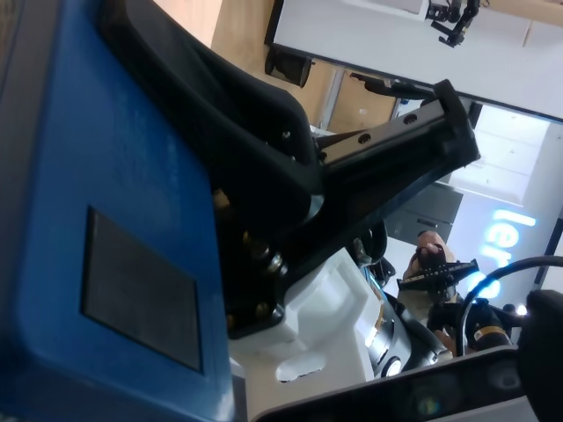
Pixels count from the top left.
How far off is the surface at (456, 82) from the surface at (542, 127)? ~158 centimetres.
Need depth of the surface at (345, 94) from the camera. ~419 centimetres.
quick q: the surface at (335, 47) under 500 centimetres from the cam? Yes.
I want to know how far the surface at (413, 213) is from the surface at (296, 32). ~212 centimetres.
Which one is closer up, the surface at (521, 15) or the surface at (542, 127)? The surface at (521, 15).
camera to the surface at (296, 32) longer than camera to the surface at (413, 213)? No.
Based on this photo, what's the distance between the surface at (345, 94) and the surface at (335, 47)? ~139 centimetres.
